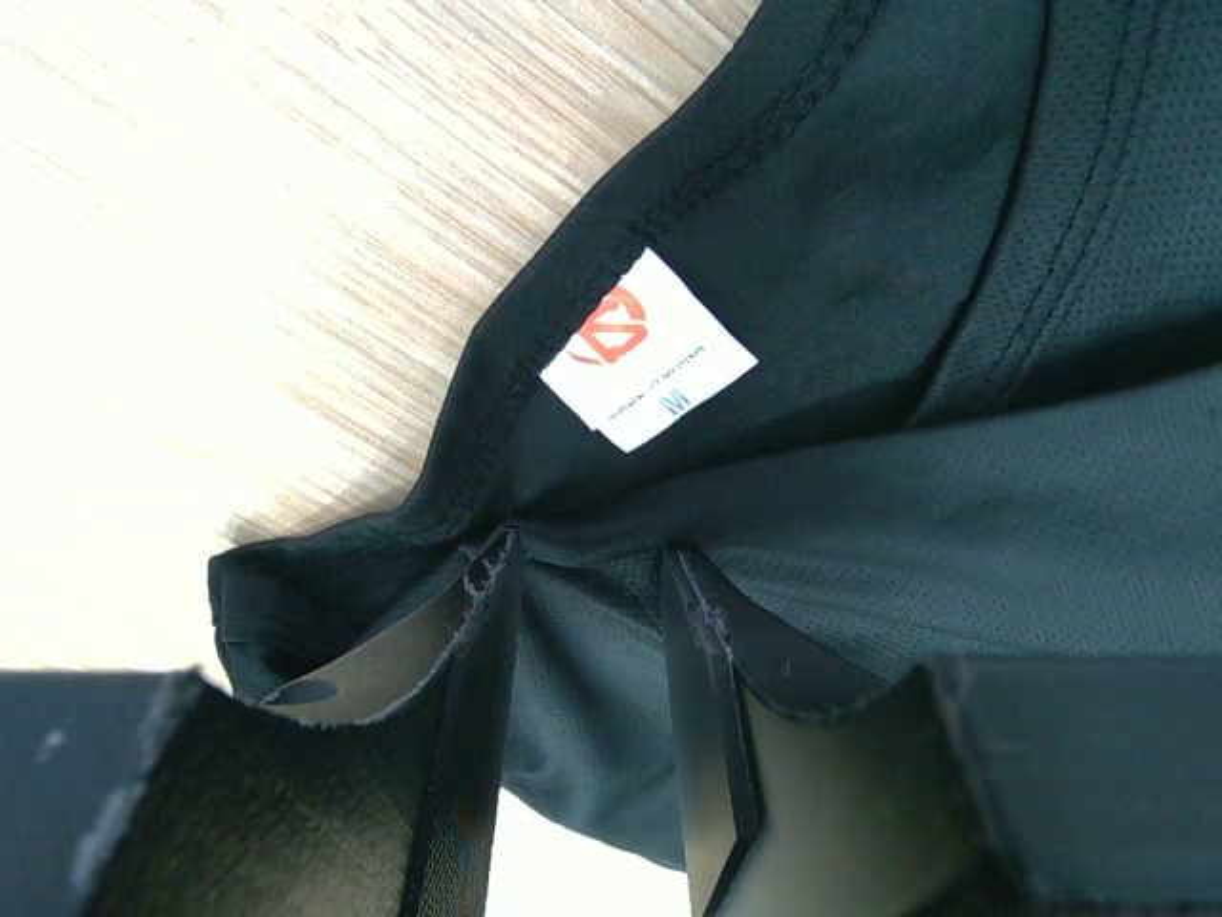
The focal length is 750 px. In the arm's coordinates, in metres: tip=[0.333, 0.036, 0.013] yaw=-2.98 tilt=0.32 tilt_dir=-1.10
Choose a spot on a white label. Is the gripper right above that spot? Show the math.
White label: at (652, 354)
Going straight down, the gripper lands at: (595, 554)
Error right in the picture ≈ 0.010 m
Error up in the picture ≈ 0.042 m
Picture right, in the arm's axes = (cos(yaw), sin(yaw)) = (cos(-2.98), sin(-2.98)) = (-0.987, -0.161)
Picture up, in the arm's axes = (-sin(yaw), cos(yaw)) = (0.161, -0.987)
Move = error right × picture right + error up × picture up = 0.010 × (-0.987, -0.161) + 0.042 × (0.161, -0.987) = (-0.003, -0.043) m
New position = tip + move = (0.333, 0.036) + (-0.003, -0.043) = (0.330, -0.007) m
Distance to move = √((-0.003)² + (-0.043)²) = 0.043 m
Lined up (within 0.02 m)? 0.043 ≥ 0.02, so no
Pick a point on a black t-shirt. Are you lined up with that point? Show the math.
Black t-shirt: at (944, 209)
Going straight down, the gripper lands at: (595, 554)
Error right in the picture ≈ 0.053 m
Error up in the picture ≈ 0.067 m
Picture right, in the arm's axes = (cos(yaw), sin(yaw)) = (cos(-2.98), sin(-2.98)) = (-0.987, -0.161)
Picture up, in the arm's axes = (-sin(yaw), cos(yaw)) = (0.161, -0.987)
Move = error right × picture right + error up × picture up = 0.053 × (-0.987, -0.161) + 0.067 × (0.161, -0.987) = (-0.042, -0.075) m
New position = tip + move = (0.333, 0.036) + (-0.042, -0.075) = (0.291, -0.039) m
Distance to move = √((-0.042)² + (-0.075)²) = 0.086 m
Lined up (within 0.02 m)? 0.086 ≥ 0.02, so no
